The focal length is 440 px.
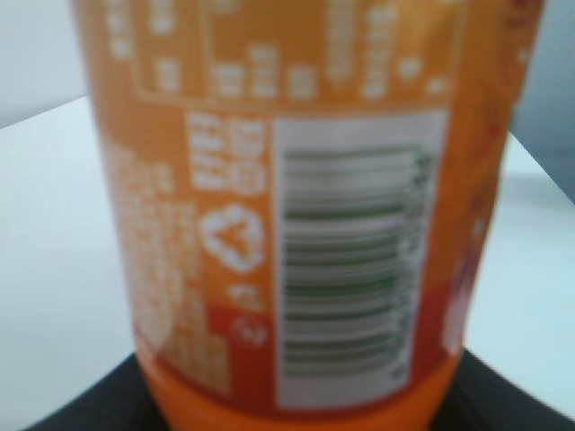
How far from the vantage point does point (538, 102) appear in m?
0.525

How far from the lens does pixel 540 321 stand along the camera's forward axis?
22.4 cm

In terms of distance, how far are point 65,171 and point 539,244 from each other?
14.14 inches

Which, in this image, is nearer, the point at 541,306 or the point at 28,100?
the point at 541,306

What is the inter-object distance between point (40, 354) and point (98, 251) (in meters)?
0.083

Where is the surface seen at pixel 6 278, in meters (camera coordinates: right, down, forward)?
(-0.160, 0.043, 0.251)

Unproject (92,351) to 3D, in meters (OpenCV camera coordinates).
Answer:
(-0.094, 0.071, 0.212)

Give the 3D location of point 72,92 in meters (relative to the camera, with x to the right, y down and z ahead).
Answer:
(-0.276, -0.141, 0.564)

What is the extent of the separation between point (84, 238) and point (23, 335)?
8.5cm

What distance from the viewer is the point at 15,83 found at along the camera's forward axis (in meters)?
0.508

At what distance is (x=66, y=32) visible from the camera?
0.532 metres

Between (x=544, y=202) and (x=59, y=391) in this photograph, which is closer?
(x=59, y=391)

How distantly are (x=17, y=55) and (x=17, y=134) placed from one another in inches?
5.42

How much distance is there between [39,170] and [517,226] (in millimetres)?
367

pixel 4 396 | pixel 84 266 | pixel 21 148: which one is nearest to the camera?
pixel 4 396

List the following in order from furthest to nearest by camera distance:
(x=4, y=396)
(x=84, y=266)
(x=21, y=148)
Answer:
(x=21, y=148) > (x=84, y=266) > (x=4, y=396)

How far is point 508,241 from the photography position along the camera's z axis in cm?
28.7

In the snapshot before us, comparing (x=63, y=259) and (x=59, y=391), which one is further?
(x=63, y=259)

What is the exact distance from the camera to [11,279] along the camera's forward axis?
0.821ft

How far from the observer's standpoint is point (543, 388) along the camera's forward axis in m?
0.188

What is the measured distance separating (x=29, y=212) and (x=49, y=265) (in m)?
0.068

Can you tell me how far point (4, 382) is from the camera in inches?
7.61

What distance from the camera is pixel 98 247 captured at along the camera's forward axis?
11.22 inches
